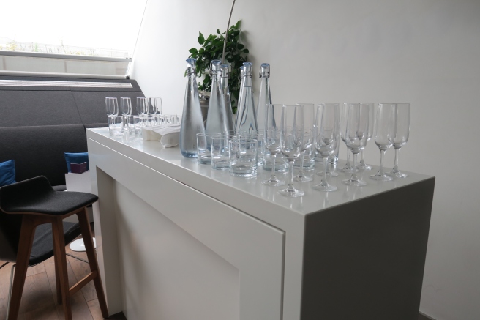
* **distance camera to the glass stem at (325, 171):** 3.9 feet
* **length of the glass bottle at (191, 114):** 1.0 feet
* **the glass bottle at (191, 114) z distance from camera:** 5.0 feet
